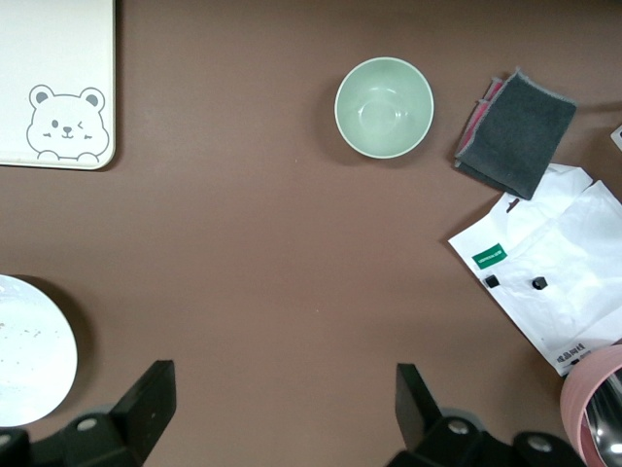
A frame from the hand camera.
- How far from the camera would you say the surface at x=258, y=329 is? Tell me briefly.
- Somewhere near 550 mm.
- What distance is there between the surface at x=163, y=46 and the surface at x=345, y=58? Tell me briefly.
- Approximately 247 mm.
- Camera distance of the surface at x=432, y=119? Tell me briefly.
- The depth is 510 mm.
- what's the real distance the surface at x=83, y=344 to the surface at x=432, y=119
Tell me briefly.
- Estimated: 604 mm.
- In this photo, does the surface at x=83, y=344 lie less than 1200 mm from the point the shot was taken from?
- yes
